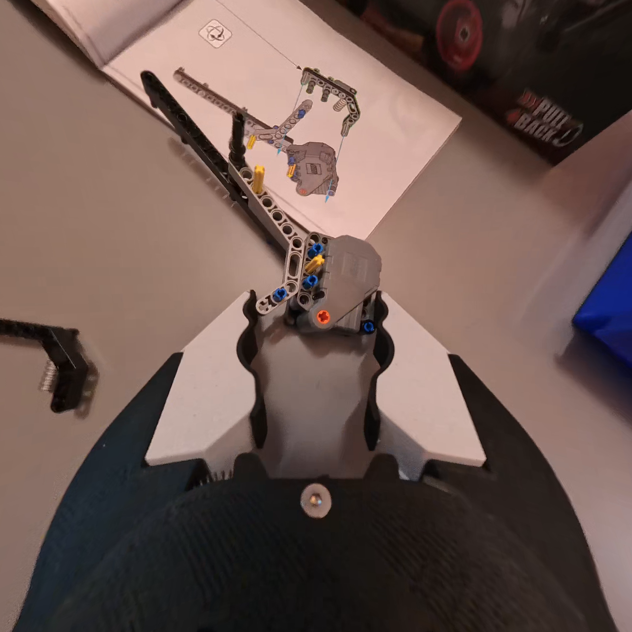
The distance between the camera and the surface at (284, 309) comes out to 0.15 m.
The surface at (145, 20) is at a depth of 0.17 m.
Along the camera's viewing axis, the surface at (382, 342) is 0.10 m out.
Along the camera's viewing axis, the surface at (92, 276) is 0.15 m out.
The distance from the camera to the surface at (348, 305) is 0.13 m.
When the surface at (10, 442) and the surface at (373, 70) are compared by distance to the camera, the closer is the surface at (10, 442).
